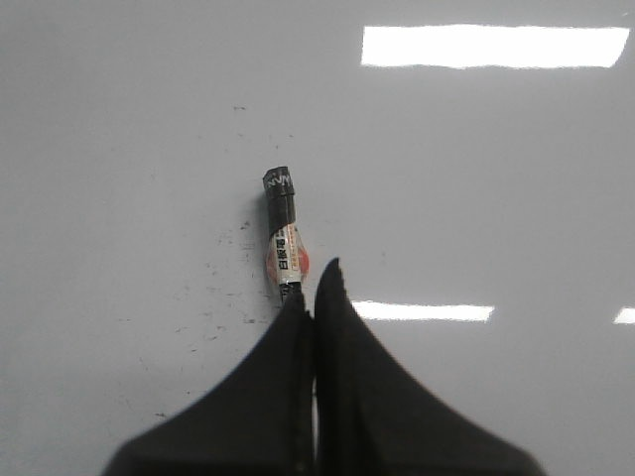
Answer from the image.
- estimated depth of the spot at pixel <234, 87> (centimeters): 37
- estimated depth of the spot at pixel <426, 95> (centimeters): 38
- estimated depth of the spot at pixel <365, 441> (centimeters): 7
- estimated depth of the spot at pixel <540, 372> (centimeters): 34
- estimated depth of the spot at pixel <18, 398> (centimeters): 32
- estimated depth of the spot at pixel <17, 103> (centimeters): 36
